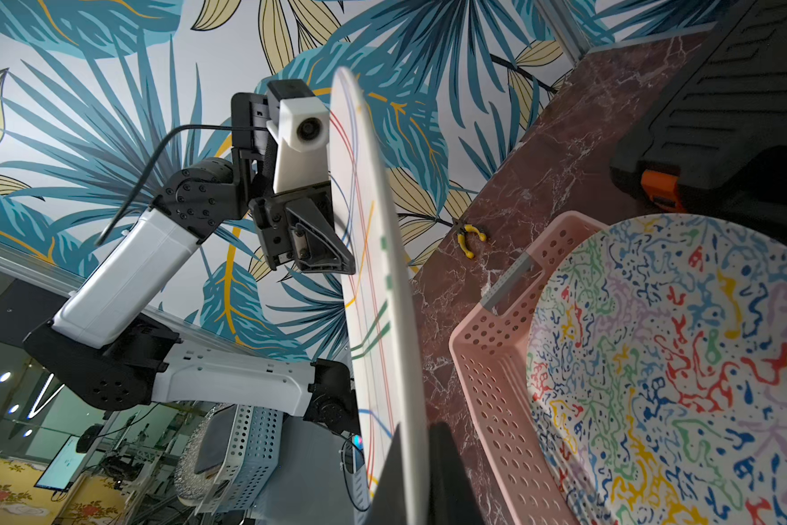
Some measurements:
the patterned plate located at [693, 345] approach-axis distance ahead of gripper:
10 cm
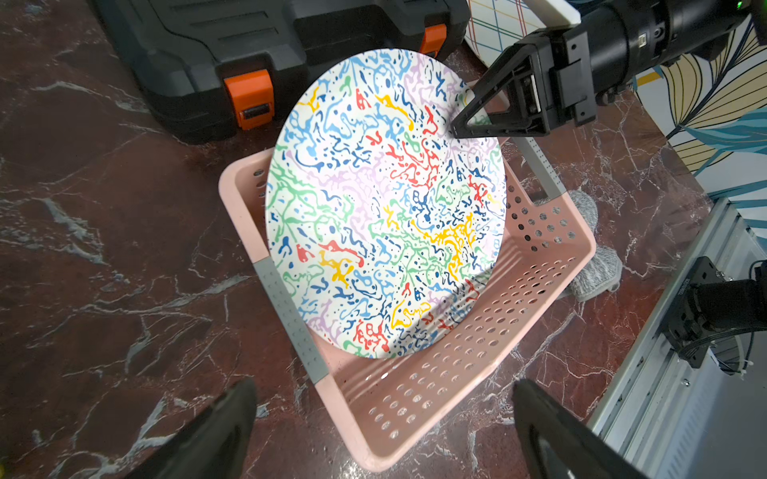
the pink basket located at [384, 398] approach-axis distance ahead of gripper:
8 cm
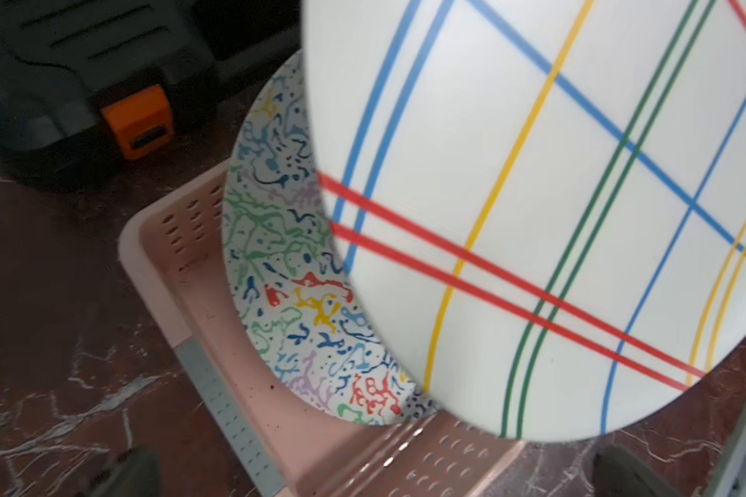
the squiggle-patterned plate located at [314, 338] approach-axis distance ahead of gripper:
16 cm
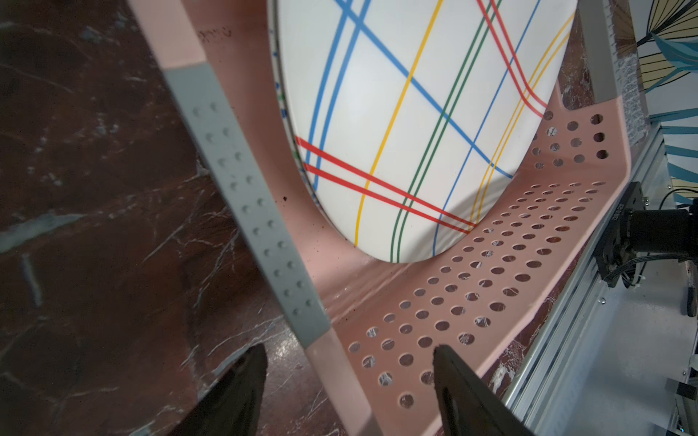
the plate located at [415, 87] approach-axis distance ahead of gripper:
7 cm
